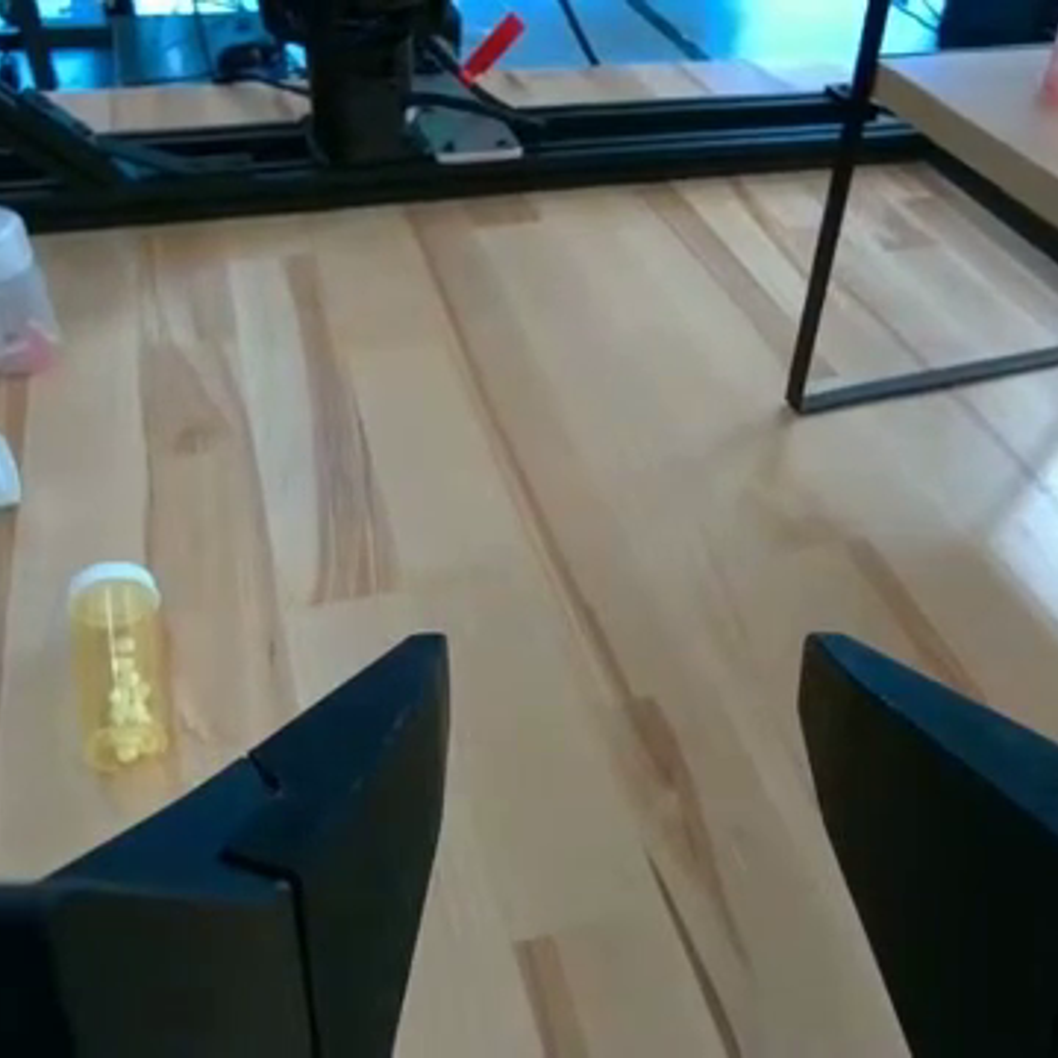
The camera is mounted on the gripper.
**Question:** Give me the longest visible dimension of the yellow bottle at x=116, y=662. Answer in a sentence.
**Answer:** The estimate for the length of the yellow bottle at x=116, y=662 is 63 mm.

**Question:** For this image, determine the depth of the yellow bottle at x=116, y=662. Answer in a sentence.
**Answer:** The yellow bottle at x=116, y=662 appears at a camera distance of 297 mm.

